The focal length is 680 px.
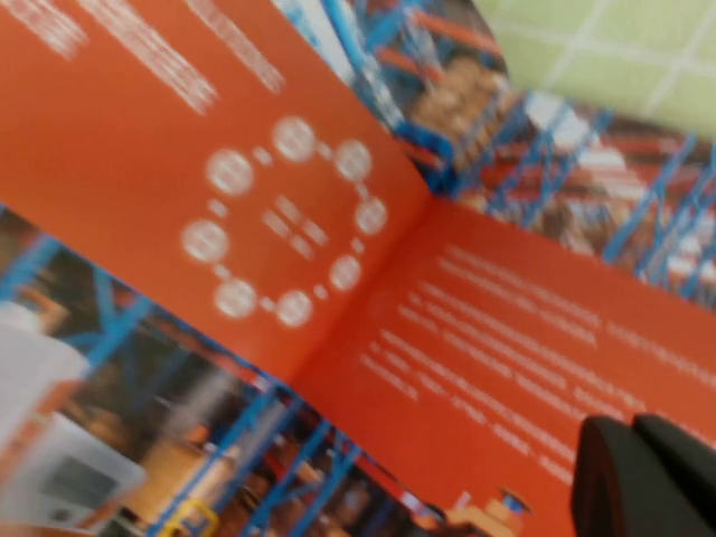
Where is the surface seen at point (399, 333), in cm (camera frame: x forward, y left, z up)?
(23.8, -1.5, -1.7)

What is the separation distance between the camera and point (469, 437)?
0.209 metres

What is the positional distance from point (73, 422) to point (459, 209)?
0.162 m

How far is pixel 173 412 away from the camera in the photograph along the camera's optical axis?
10.03 inches

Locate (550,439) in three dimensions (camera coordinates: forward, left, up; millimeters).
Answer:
(199, -57, -45)

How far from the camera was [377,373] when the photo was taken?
23.5 cm

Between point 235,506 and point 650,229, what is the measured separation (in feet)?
0.549

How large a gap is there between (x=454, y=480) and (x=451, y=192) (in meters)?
0.106

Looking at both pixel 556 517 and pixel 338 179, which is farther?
pixel 338 179

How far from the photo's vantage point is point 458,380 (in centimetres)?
22.0

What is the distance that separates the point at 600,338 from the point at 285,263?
11.4cm

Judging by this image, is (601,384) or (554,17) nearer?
(601,384)

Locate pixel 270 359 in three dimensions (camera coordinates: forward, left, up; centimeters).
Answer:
(25.4, 3.2, -2.8)

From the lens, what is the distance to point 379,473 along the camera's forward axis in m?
0.219

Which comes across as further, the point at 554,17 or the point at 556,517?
the point at 554,17

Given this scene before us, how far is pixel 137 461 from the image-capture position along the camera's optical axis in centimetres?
25.3

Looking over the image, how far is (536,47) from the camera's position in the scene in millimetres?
269

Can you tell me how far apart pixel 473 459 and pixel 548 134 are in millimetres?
120

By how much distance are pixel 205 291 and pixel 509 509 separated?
0.415ft

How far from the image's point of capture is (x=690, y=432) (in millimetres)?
183

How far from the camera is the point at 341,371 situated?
243 millimetres
